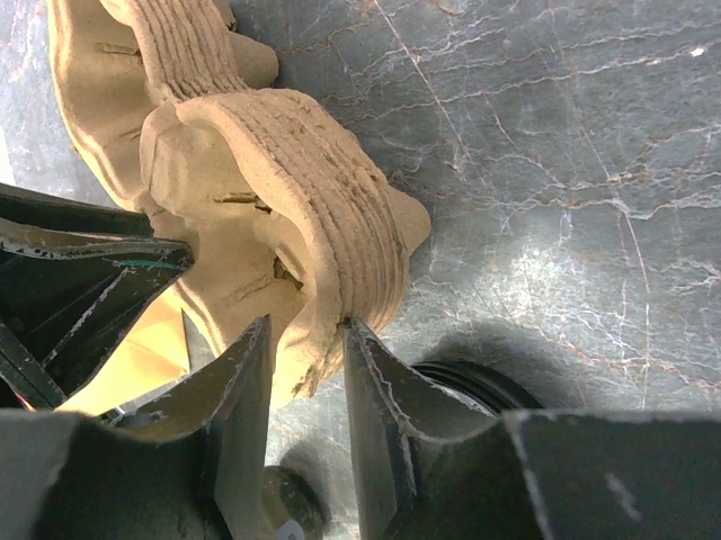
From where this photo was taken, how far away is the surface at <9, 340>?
The depth is 0.139m.

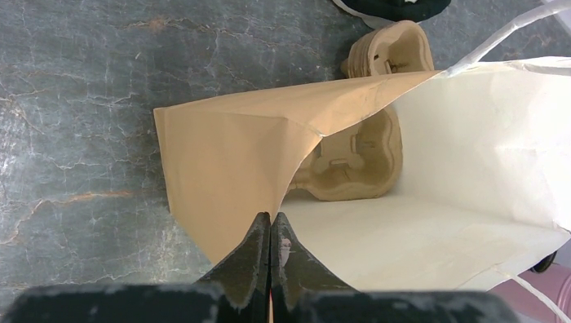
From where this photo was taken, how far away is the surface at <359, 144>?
The depth is 0.368m.

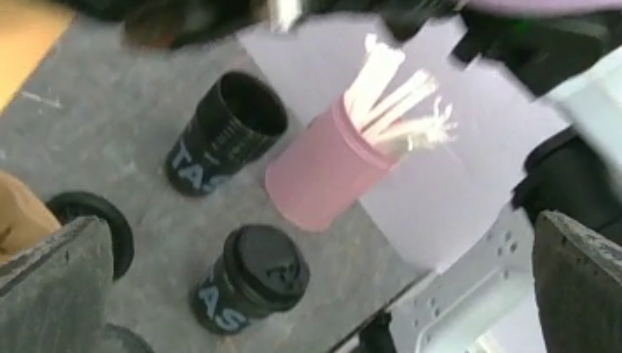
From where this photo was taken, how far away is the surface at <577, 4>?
The depth is 0.300m.

